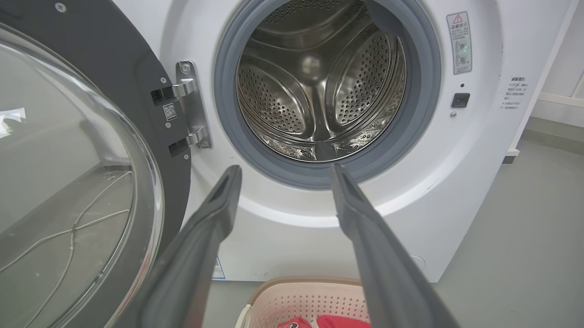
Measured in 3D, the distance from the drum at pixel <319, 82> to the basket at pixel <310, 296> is 59.1 cm.
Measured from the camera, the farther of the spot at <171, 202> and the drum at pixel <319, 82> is the drum at pixel <319, 82>.
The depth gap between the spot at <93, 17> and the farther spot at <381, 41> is 44.9 cm.
